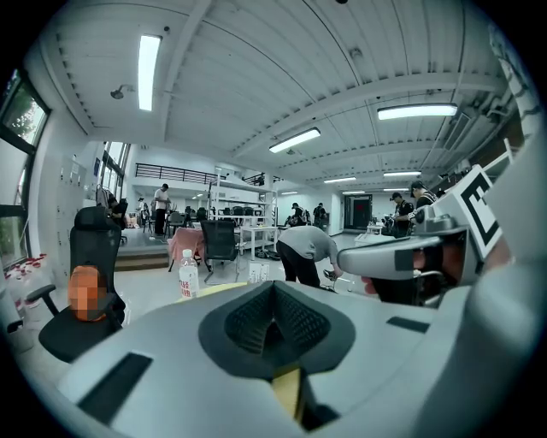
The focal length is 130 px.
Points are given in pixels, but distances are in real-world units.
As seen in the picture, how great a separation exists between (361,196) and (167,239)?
687.4cm

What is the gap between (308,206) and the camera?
5257 mm

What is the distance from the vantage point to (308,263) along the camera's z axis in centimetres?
100.1

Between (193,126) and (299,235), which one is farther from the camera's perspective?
(193,126)

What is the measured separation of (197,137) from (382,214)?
24.919 ft

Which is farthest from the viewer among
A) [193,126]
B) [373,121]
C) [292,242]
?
[193,126]

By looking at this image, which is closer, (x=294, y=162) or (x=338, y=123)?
(x=338, y=123)

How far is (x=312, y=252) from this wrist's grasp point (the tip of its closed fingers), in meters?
0.958

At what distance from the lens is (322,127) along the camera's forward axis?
7.325 feet

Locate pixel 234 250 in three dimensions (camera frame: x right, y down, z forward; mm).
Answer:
(-570, 467, 1825)

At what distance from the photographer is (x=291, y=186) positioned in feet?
17.468

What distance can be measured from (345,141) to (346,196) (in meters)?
3.372

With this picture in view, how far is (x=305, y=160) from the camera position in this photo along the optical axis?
3.867m

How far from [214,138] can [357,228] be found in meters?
6.402

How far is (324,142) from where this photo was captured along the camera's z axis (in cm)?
277.8

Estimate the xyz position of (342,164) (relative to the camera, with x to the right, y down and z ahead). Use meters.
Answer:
(2.370, -1.856, 3.933)

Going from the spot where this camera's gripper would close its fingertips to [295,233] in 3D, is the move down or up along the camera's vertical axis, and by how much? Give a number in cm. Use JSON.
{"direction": "down", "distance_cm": 7.4}

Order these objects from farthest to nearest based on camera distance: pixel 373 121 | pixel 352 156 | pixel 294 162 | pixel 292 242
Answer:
pixel 294 162
pixel 352 156
pixel 373 121
pixel 292 242

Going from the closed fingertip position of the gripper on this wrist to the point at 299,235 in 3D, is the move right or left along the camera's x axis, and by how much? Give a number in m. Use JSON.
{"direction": "right", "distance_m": 0.207}

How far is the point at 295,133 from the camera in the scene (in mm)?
2506

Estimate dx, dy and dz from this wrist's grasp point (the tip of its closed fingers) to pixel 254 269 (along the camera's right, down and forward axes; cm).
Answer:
(-9.4, 18.0, 44.9)

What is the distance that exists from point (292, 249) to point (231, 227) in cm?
103.0

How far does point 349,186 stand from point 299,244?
5.506m

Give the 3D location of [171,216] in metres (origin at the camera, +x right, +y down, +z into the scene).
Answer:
(-2.841, -0.049, 3.048)

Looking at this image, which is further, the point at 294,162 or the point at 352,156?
the point at 294,162

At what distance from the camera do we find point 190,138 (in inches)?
98.81

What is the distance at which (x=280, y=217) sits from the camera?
563.7cm
